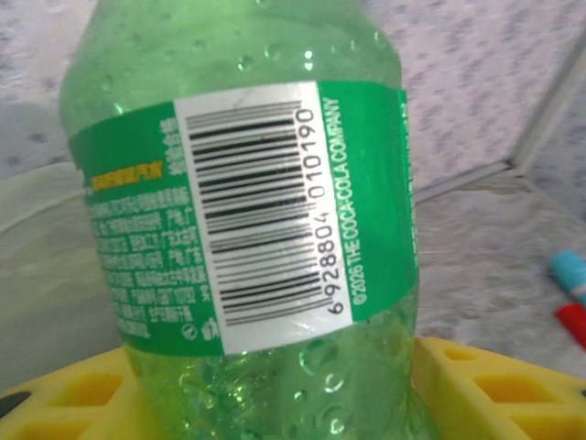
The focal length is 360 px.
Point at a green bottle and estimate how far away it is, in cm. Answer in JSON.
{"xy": [236, 127], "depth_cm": 5.7}
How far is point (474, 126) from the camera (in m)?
0.670
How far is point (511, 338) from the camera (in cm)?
50.8
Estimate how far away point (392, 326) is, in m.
0.070
